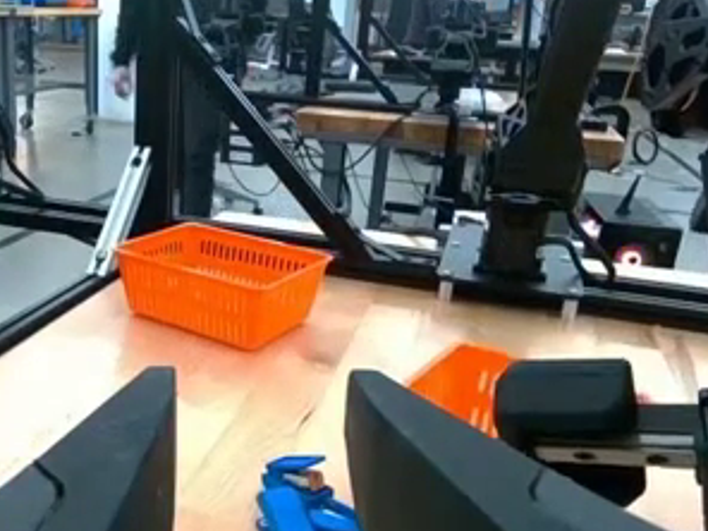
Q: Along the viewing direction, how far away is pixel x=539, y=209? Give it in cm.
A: 74.6cm
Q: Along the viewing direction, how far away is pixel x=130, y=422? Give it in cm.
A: 8.1cm
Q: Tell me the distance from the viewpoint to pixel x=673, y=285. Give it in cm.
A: 79.9cm
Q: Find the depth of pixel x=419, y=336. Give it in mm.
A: 666mm
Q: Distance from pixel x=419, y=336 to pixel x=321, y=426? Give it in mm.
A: 187mm
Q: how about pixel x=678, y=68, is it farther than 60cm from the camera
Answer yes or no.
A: no
